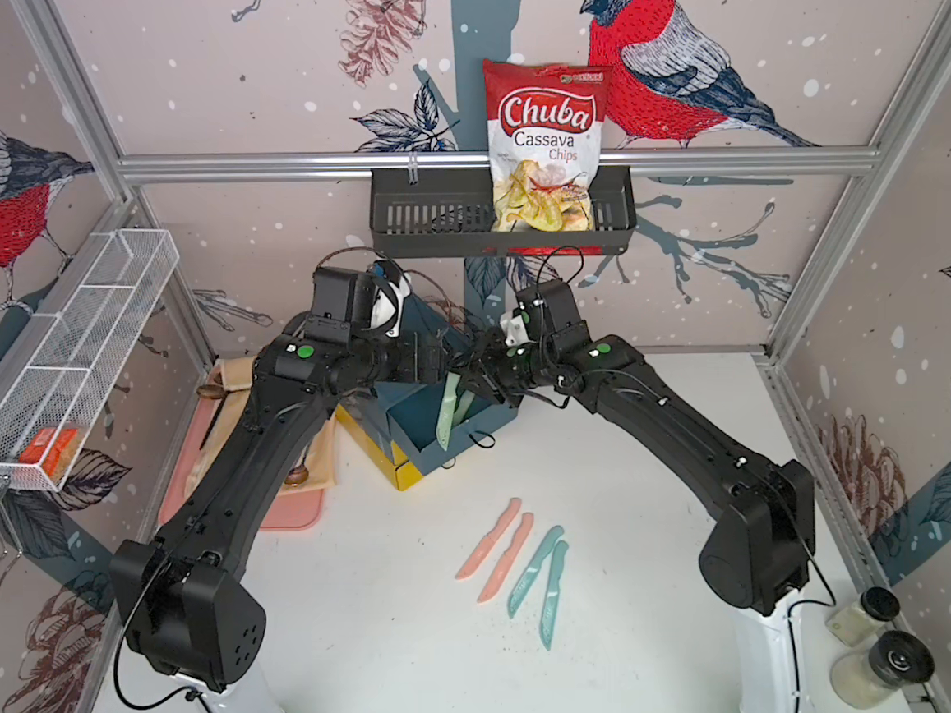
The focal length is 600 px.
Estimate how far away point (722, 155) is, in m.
0.97
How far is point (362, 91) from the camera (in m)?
0.89
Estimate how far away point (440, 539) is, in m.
0.97
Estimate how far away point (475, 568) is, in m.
0.93
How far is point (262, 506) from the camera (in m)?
0.51
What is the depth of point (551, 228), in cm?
87.8
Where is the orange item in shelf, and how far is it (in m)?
(57, 459), 0.668 m
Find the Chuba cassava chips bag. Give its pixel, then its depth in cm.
(545, 121), 83.3 cm
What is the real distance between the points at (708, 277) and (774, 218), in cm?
15.1
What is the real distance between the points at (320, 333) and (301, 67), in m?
0.49
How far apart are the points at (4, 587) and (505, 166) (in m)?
0.81
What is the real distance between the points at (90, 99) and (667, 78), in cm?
84.2
